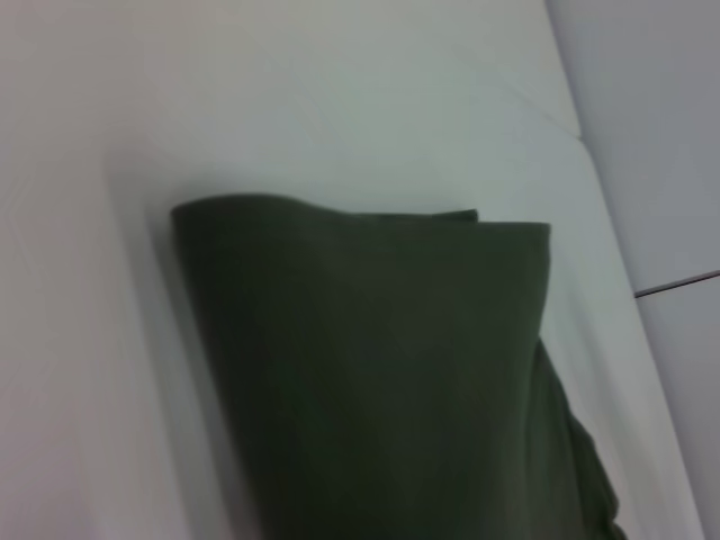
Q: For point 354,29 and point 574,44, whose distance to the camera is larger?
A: Point 574,44 lies farther out.
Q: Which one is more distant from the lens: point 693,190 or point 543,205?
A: Point 693,190 is more distant.
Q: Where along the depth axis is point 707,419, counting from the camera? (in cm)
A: Somewhere near 68.7 cm.
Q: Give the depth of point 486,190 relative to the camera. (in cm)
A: 48.1 cm or so.
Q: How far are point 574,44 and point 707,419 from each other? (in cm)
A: It comes to 43.0 cm.
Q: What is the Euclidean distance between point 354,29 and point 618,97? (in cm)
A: It's about 47.1 cm.
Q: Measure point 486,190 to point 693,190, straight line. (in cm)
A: About 34.1 cm apart.
